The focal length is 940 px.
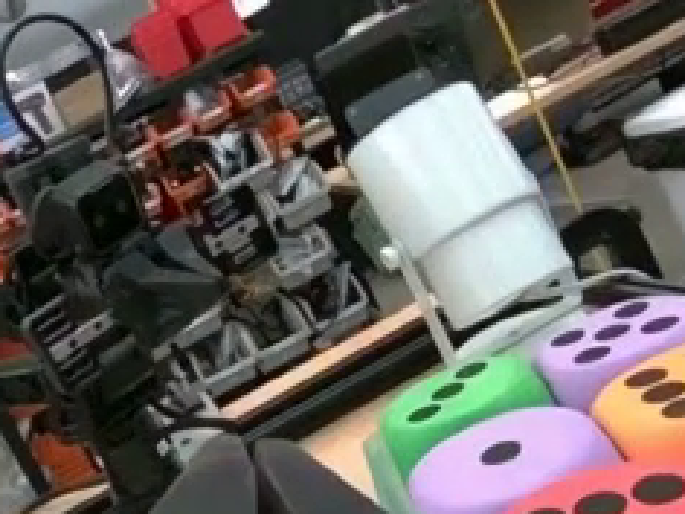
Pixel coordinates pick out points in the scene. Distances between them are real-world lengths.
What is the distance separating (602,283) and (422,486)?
1.263 ft

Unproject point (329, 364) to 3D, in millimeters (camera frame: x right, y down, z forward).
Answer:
(-15, 95, 838)

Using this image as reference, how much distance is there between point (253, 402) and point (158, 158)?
1.450 metres

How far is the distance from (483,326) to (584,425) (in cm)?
32.9

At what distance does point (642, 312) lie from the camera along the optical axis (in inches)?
19.01

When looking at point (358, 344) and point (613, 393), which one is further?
point (358, 344)

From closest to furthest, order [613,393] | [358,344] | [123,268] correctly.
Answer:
1. [613,393]
2. [123,268]
3. [358,344]

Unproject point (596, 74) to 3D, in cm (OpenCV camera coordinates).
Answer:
(59.7, -44.1, 250.2)

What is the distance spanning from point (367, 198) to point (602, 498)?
0.413 metres

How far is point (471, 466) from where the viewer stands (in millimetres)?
393

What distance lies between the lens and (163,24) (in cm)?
234.1

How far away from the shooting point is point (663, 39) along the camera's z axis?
2.524 meters

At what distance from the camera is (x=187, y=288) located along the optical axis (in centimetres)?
55.4

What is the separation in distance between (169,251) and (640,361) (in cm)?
29.1

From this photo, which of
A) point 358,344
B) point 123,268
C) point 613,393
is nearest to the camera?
point 613,393

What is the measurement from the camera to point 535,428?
0.398 m

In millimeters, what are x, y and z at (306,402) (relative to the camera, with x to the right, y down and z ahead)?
(-32, 120, 779)

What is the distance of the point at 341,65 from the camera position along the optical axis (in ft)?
8.069

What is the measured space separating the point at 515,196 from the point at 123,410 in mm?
327

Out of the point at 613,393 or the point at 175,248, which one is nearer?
the point at 613,393

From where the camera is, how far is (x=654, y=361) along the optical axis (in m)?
0.420

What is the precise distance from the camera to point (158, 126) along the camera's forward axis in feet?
7.568
